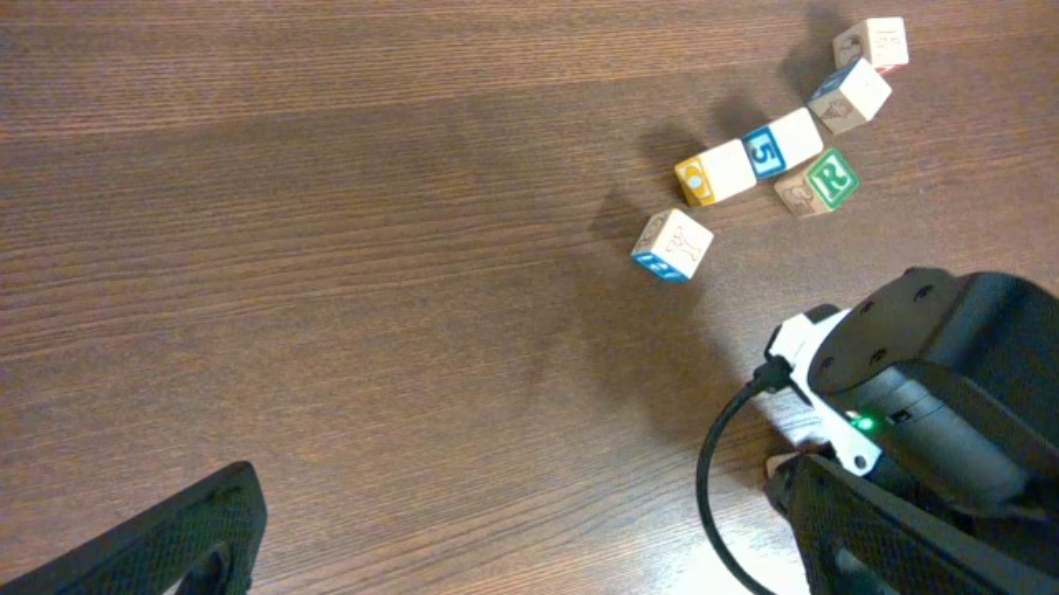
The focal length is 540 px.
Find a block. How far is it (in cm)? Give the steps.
Position in the image: (674, 240)
Opposite edges: (655, 272), (689, 218)
Apparent span = sqrt((689 - 655)^2 + (272 - 218)^2) = 64 px
Actual span ≈ 3.8 cm
Distance from the camera = focal length * actual span / apparent span = 540 * 3.8 / 64 = 32.1 cm
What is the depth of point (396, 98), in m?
0.308
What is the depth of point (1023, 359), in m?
0.143
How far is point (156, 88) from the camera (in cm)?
28.1
